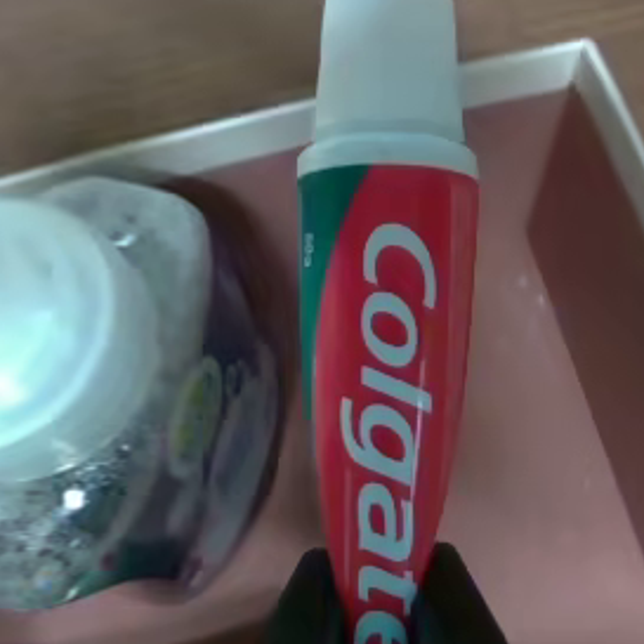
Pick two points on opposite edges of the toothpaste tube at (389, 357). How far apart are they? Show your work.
Physical span ≈ 1.8 cm
Edges: (303, 357), (465, 357)
Span in the image = 465 - 303 = 162 px
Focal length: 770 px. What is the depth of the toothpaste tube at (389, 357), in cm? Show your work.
Distance from the camera = focal length * physical span / span in the image = 770 * 1.8 / 162 = 8.6 cm
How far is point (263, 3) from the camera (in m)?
0.28
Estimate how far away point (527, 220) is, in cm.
23.4
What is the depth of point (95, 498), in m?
0.13
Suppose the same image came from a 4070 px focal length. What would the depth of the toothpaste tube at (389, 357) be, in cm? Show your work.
Distance from the camera = focal length * physical span / span in the image = 4070 * 1.8 / 162 = 45.2 cm
